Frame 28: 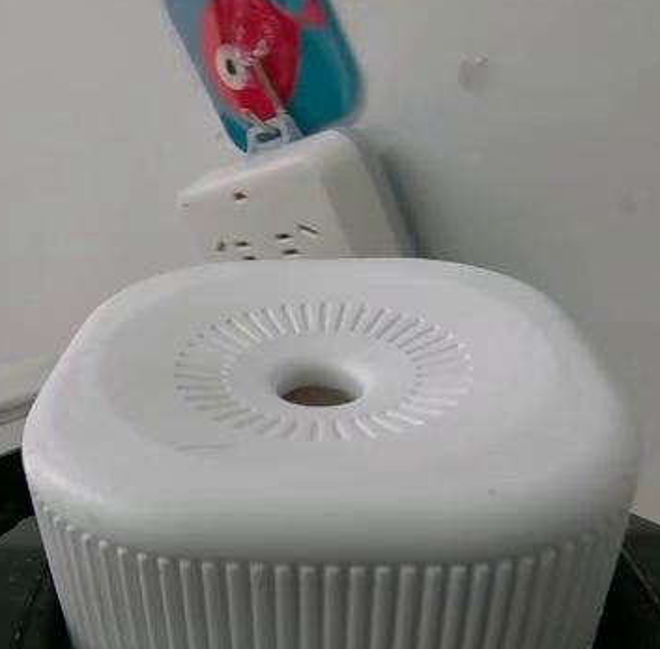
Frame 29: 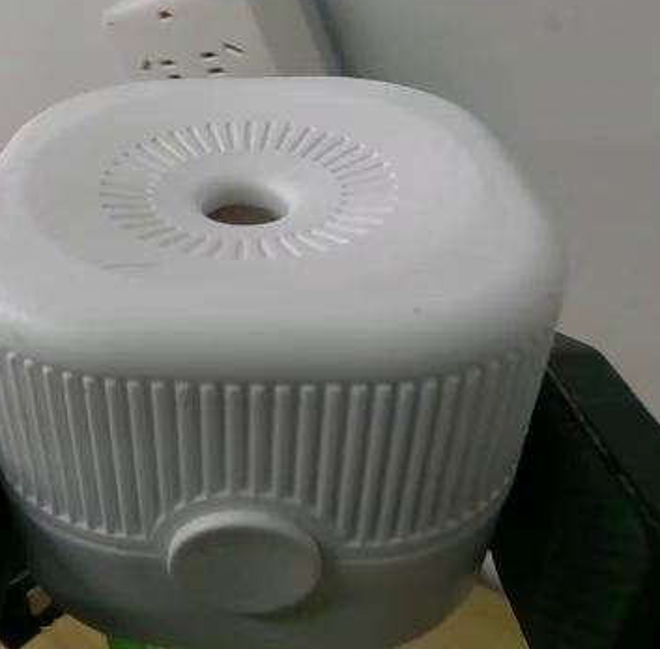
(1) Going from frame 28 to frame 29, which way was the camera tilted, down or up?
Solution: down
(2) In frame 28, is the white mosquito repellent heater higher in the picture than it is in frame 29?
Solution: no
